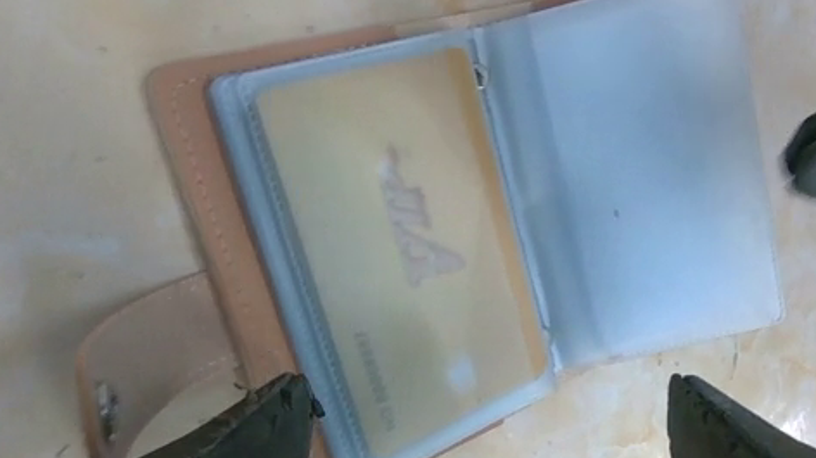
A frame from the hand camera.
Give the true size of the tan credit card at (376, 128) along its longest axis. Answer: 85 millimeters.
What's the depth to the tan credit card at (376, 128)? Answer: 173 millimeters.
